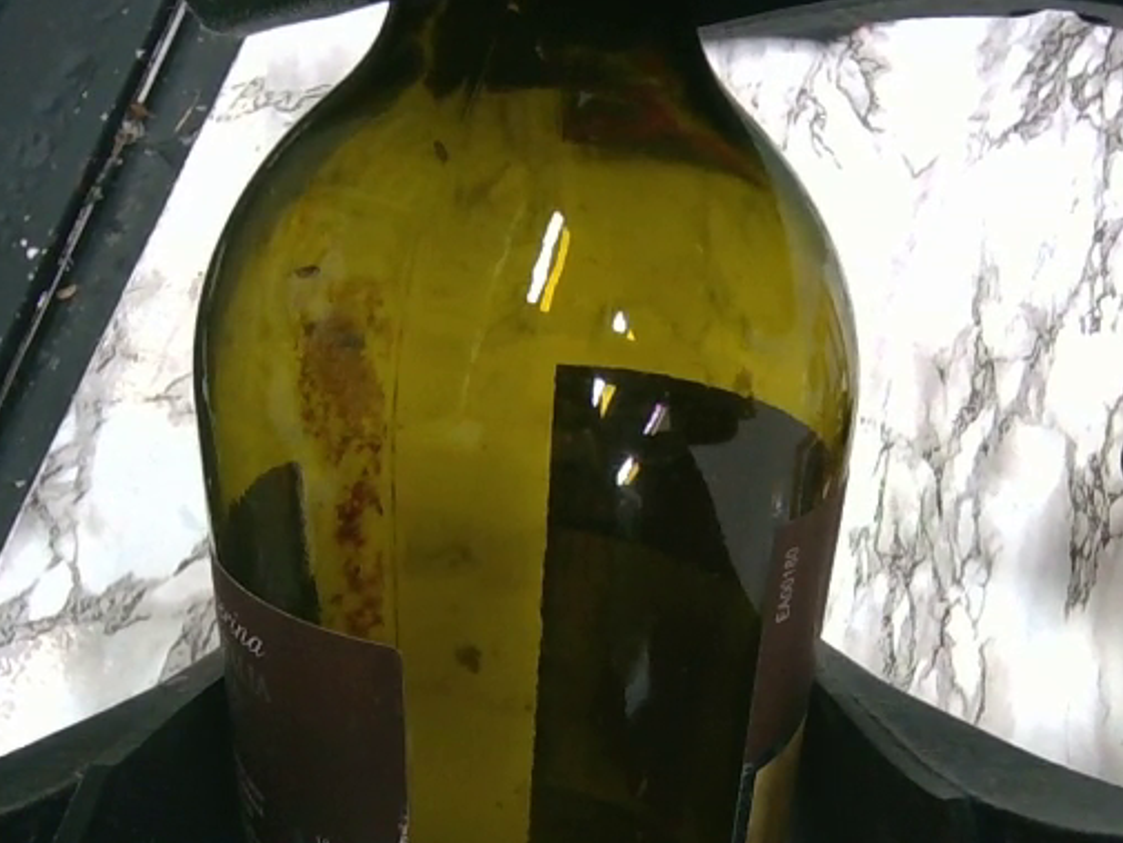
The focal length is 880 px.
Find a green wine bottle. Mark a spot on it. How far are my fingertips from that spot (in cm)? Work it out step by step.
Where the fingertips would meet: pixel (530, 637), depth: about 14.9 cm
Green wine bottle: pixel (525, 339), depth: about 7.2 cm
Ahead = object depth - fingertip depth = 7.2 - 14.9 = -7.7 cm
Right of the fingertips: about 0.3 cm
Down from the fingertips: about -3.4 cm
Straight-line distance = sqrt(ahead^2 + right^2 + down^2) = sqrt((-7.7)^2 + 0.3^2 + (-3.4)^2) = 8.4 cm
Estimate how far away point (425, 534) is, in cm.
7.5
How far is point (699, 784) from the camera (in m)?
0.09
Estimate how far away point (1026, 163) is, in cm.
37.7
